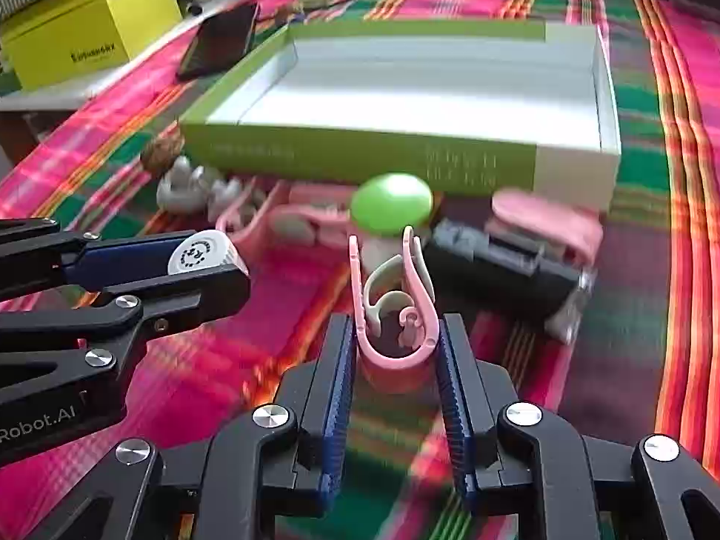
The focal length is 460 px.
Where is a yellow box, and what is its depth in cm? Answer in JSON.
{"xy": [107, 15], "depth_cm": 44.4}
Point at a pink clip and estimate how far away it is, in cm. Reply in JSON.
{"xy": [403, 373], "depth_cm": 10.7}
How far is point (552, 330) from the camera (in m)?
0.152
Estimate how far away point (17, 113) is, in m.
0.750
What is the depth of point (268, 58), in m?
0.325
